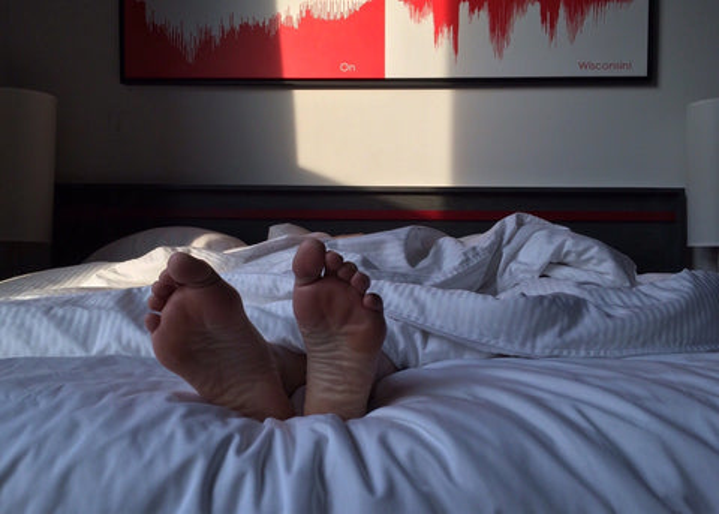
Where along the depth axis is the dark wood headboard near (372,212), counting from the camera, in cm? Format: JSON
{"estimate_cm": 339.3}
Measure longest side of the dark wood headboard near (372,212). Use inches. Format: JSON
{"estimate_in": 74.1}
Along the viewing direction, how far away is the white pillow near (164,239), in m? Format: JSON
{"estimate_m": 3.108}
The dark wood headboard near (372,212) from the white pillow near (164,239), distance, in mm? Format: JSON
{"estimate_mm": 650}
